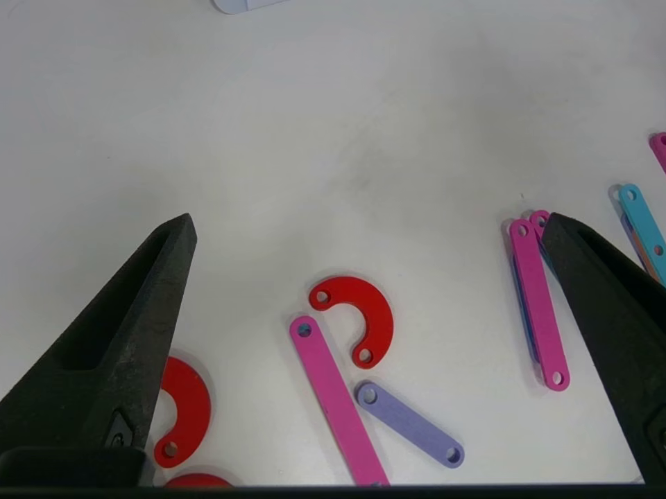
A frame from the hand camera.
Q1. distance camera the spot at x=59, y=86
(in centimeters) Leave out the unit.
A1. 31.9

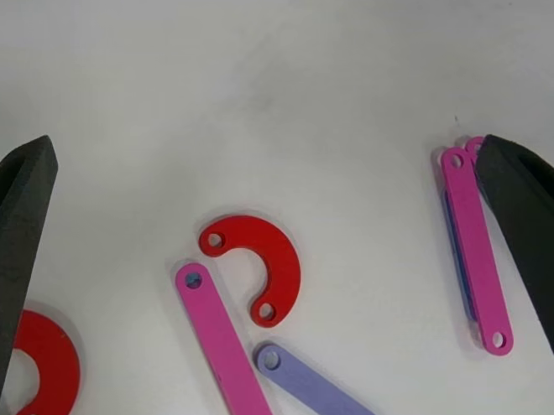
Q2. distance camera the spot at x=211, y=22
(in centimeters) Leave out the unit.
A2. 34.0

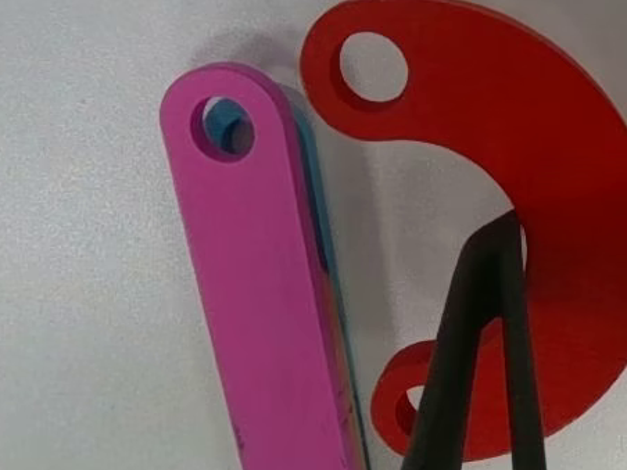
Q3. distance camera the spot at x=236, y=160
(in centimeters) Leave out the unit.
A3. 14.2

